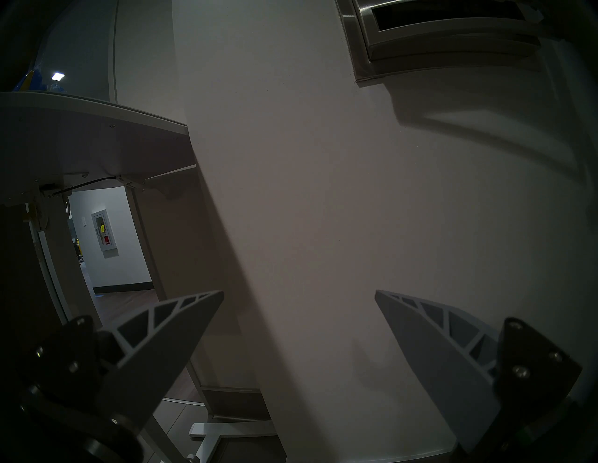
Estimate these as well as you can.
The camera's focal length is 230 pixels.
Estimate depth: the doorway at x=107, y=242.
The doorway at x=107, y=242 sits about 273 cm away.

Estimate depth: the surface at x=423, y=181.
The surface at x=423, y=181 sits about 32 cm away.

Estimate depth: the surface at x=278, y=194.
The surface at x=278, y=194 sits about 36 cm away.

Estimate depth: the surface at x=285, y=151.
The surface at x=285, y=151 sits about 35 cm away.

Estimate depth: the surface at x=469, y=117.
The surface at x=469, y=117 sits about 29 cm away.

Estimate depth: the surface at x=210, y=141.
The surface at x=210, y=141 sits about 36 cm away.

